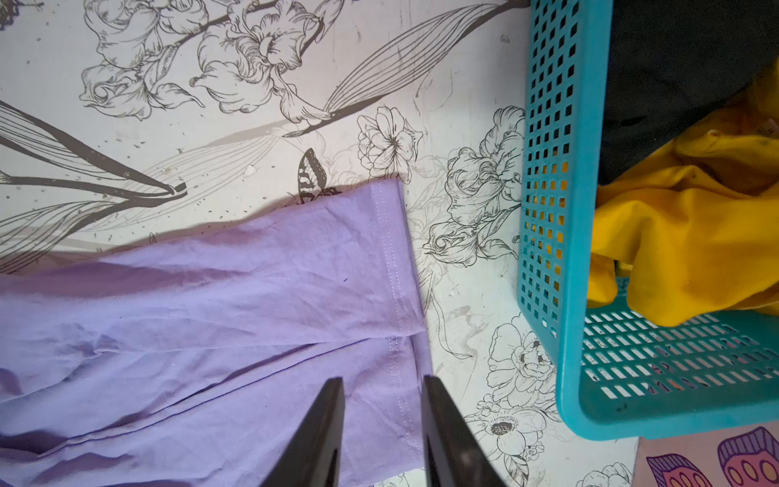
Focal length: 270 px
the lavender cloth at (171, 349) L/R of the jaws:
left
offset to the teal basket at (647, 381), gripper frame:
right by 18.8 centimetres; down by 8.5 centimetres; forward by 7.1 centimetres
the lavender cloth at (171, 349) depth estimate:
23.6 centimetres
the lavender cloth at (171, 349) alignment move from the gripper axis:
left by 18.4 centimetres; down by 9.7 centimetres
